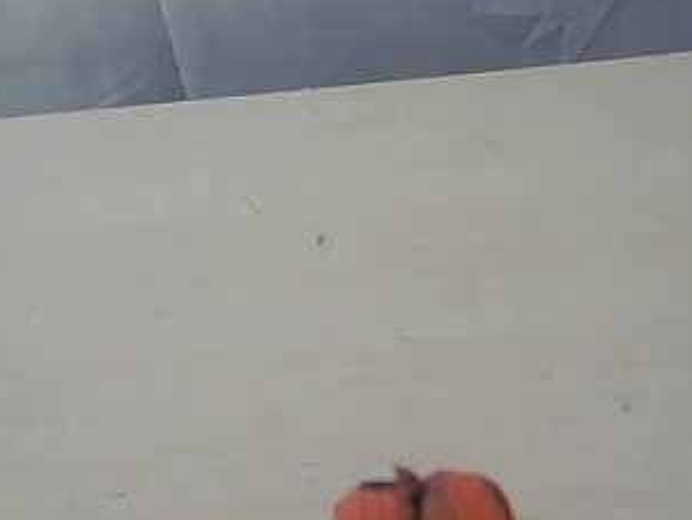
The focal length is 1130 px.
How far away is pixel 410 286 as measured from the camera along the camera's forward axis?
493 millimetres

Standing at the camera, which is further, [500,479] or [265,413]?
[265,413]

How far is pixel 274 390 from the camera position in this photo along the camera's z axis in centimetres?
44.6

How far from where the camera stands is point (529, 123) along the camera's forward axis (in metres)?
0.610

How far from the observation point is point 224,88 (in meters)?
0.774

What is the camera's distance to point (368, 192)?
1.865ft

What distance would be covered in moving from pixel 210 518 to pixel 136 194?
0.824ft

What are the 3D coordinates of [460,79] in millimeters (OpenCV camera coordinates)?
(69, -108, 672)

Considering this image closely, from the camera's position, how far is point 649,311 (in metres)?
0.453

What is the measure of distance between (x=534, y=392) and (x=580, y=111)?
0.780ft

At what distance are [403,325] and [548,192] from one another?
12.1 centimetres

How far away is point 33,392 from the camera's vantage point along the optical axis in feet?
1.541

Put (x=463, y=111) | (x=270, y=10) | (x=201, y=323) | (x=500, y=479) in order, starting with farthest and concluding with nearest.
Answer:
1. (x=270, y=10)
2. (x=463, y=111)
3. (x=201, y=323)
4. (x=500, y=479)

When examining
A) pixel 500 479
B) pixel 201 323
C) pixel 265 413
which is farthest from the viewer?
pixel 201 323

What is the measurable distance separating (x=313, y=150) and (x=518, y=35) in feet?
0.654

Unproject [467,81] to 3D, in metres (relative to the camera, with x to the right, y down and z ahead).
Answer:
(0.072, -0.106, 0.667)

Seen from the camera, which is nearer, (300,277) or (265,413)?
(265,413)

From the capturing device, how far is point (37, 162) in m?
0.655

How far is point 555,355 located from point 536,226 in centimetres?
9.6

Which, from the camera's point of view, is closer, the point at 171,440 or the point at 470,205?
the point at 171,440

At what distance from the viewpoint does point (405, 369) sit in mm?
444

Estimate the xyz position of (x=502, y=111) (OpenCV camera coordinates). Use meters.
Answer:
(0.087, -0.083, 0.625)

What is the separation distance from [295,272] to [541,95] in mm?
205
